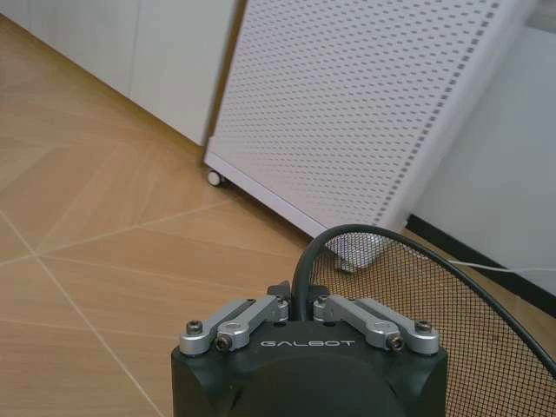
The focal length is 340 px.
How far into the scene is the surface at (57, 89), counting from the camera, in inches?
Its depth is about 49.5 inches.

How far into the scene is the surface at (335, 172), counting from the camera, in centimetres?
77.8 centimetres, roughly.

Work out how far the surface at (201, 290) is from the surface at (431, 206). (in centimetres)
Straight line: 85.4 centimetres.

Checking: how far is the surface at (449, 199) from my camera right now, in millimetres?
1126 millimetres.

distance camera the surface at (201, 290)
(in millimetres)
It's about 660 millimetres away.

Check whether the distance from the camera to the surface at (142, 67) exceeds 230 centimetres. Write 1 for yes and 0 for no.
0

